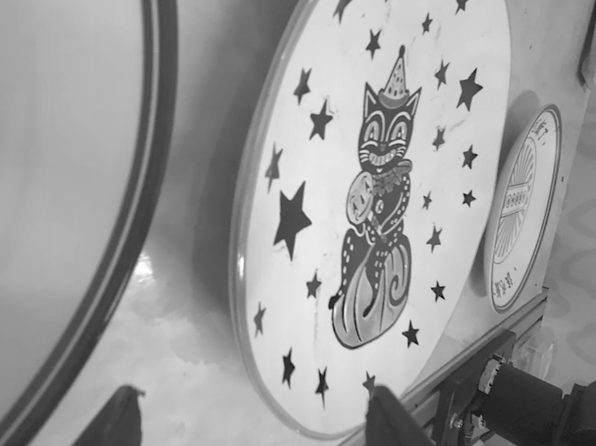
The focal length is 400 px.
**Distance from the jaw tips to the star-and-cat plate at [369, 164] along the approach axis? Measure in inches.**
4.1 in

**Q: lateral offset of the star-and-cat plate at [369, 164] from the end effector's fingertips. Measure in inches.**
Right by 2.2 in

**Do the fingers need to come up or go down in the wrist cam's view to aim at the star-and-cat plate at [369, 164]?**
Up

